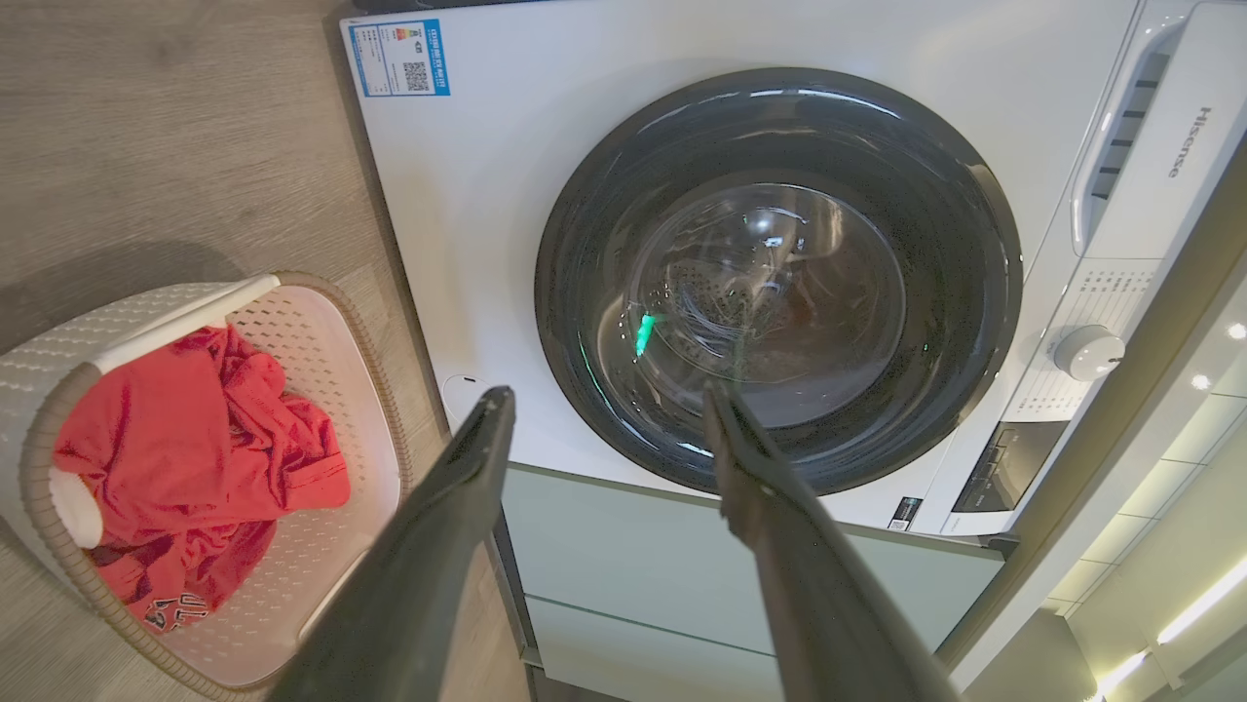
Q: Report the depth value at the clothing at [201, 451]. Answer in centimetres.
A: 35.8 cm
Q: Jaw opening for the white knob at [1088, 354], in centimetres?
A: 5.2 cm
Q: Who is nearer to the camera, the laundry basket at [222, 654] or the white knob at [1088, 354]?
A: The laundry basket
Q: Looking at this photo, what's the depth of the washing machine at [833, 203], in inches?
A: 17.7 in
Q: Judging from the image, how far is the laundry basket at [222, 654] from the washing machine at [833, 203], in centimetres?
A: 64.7 cm
